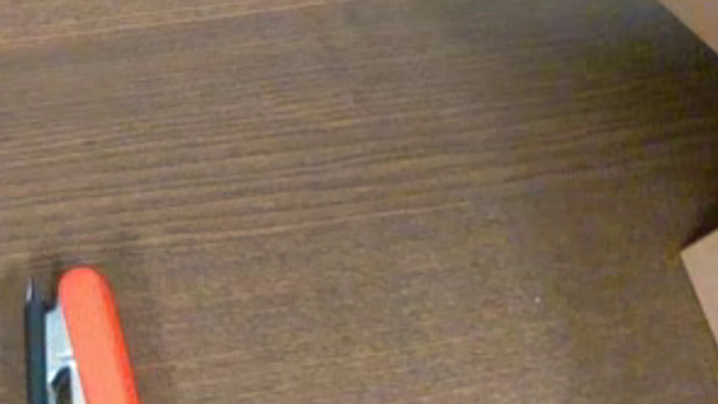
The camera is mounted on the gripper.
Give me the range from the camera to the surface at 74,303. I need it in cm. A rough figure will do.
28
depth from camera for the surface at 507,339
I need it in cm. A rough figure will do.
31
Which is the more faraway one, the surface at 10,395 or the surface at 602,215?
surface at 602,215
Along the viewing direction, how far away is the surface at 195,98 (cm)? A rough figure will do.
34
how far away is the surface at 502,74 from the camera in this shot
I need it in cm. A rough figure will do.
35
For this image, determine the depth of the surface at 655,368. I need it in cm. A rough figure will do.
31
